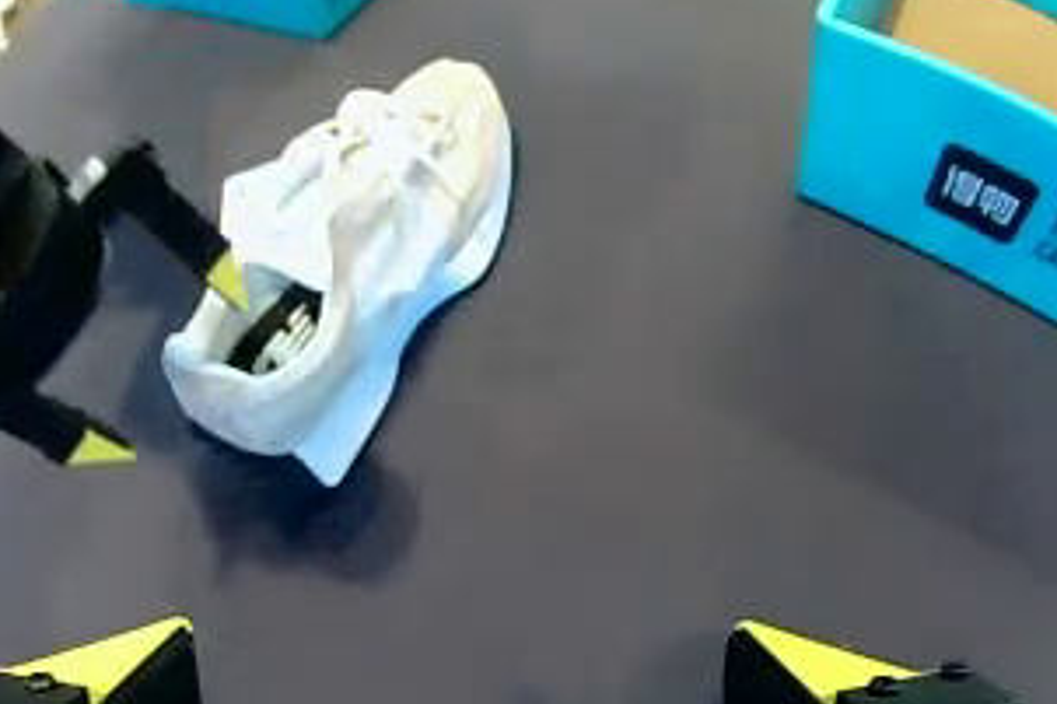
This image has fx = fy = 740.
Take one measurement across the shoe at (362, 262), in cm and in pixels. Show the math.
Physical size ≈ 13.3 cm
Endpoints: (239, 176), (431, 310)
Size in pixels = √((431 - 239)² + (310 - 176)²) = 234 px
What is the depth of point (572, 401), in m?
0.402
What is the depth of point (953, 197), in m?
0.322
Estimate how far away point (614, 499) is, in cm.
37.5
